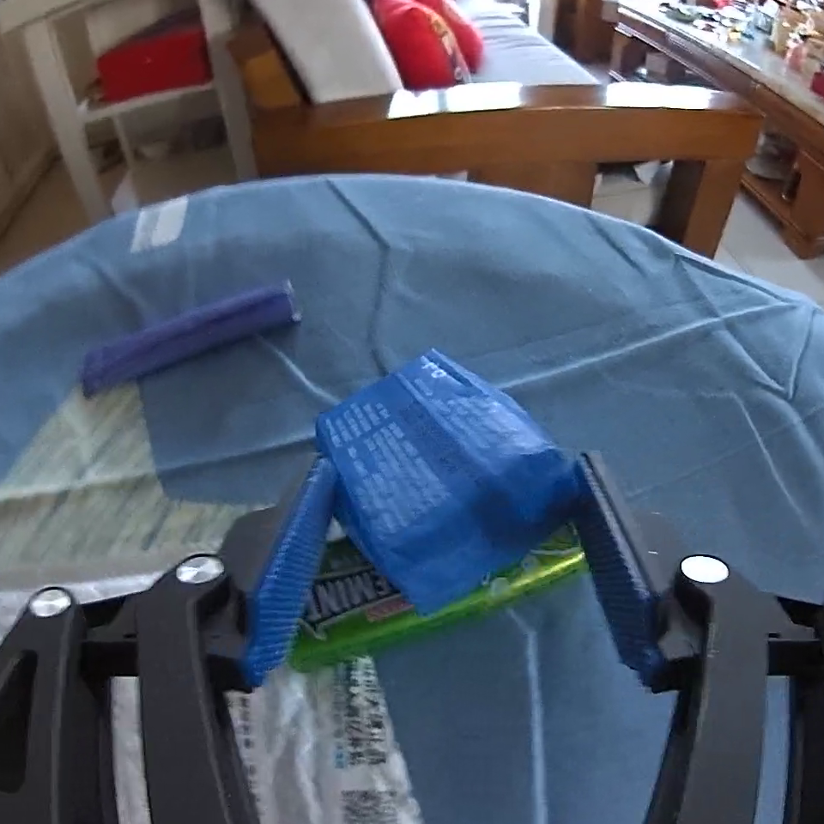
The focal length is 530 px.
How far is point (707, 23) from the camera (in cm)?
173.2
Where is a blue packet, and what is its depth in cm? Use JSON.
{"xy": [453, 485], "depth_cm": 10.7}
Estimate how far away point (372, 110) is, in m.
0.746
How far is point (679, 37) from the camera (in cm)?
170.8
